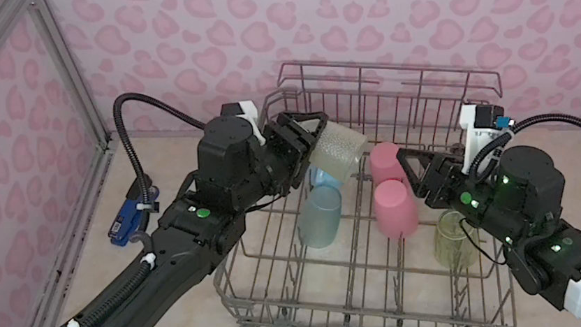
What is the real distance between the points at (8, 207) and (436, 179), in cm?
75.8
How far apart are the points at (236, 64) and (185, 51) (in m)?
0.108
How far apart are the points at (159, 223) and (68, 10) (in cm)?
66.1
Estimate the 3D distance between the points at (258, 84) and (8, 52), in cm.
47.8
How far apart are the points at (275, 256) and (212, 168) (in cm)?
42.6
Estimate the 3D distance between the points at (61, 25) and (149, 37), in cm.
17.0
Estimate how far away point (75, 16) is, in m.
1.025
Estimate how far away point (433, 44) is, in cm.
109.4
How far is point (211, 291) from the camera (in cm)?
81.7
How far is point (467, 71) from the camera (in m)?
1.140
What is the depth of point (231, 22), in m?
1.048
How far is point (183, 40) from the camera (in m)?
1.077
